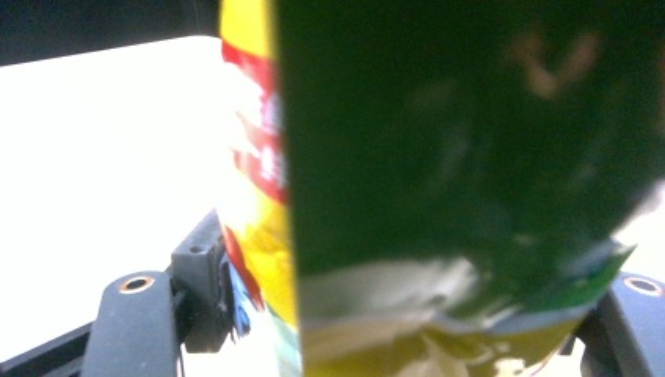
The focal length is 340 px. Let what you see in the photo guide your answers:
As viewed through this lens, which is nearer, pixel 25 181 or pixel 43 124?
pixel 25 181

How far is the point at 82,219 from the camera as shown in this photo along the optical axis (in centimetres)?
20.7

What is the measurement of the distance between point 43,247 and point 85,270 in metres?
0.036

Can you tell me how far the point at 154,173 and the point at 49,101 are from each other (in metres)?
0.216

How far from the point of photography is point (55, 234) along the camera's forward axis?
19.5 cm

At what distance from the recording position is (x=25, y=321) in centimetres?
15.0

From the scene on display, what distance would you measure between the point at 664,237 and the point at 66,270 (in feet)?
1.134

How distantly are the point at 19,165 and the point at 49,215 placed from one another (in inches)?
3.31

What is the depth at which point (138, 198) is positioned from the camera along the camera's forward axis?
22.7 cm

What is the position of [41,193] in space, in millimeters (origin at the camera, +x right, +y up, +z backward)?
(-195, -4, -227)

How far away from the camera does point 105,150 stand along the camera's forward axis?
0.918 feet

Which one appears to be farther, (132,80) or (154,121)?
(132,80)

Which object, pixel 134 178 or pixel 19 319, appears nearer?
pixel 19 319

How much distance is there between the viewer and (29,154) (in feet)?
0.881

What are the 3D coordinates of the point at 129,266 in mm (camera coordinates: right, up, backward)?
(-106, -41, -178)

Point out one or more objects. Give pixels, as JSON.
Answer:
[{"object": "pouch", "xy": [438, 181]}]

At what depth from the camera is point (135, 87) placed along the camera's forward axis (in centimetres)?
40.9

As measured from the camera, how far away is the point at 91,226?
0.202 meters
